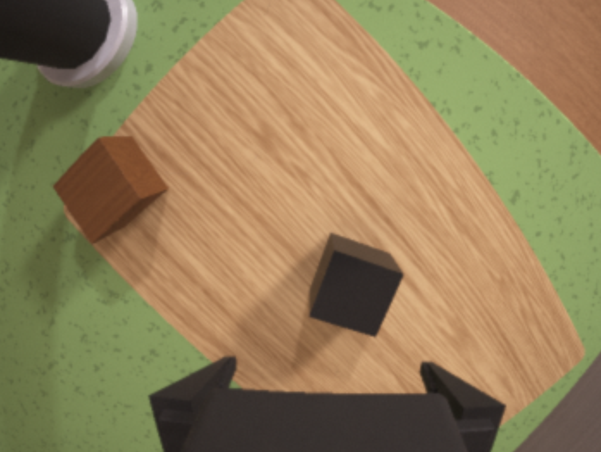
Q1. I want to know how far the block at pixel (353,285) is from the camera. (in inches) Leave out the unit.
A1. 9.6

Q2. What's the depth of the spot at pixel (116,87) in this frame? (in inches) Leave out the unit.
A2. 10.5

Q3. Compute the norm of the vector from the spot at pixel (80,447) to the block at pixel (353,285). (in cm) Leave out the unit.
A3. 38.0

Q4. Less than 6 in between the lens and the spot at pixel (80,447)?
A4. Nope.

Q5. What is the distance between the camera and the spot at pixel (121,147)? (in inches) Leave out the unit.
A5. 9.7

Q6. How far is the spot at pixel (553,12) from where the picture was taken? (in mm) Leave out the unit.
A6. 822

